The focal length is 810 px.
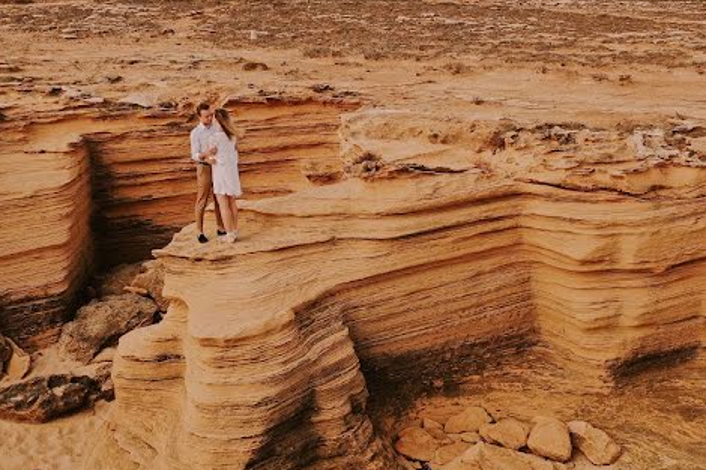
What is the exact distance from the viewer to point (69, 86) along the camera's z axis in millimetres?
11842

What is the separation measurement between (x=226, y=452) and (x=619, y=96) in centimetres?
745

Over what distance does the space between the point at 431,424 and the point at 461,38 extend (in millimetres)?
11107

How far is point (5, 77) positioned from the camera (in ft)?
40.8

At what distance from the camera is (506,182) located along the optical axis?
8100 mm

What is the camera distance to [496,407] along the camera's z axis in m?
8.42

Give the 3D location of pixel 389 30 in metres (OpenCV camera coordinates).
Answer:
(0.87, -4.83, 18.71)

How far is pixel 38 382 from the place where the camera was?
949 cm

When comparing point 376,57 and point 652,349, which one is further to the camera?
point 376,57

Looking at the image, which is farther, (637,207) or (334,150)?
(334,150)

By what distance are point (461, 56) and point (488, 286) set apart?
24.9 feet

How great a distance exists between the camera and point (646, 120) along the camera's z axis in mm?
9315

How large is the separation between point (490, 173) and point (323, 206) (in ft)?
5.70

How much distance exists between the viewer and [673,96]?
1120 centimetres

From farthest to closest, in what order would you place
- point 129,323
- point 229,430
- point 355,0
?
point 355,0 > point 129,323 > point 229,430

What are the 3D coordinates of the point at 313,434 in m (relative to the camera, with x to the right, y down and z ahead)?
(-0.35, 1.77, 7.42)

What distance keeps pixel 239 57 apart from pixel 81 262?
533cm

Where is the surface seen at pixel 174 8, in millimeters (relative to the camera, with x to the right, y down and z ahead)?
(-5323, -6795, 23714)

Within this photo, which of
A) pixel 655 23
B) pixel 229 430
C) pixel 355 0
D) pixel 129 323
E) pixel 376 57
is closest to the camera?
pixel 229 430

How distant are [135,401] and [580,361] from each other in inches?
173

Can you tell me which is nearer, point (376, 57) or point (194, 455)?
point (194, 455)

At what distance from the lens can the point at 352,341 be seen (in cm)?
786

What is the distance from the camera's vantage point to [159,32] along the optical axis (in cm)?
1842
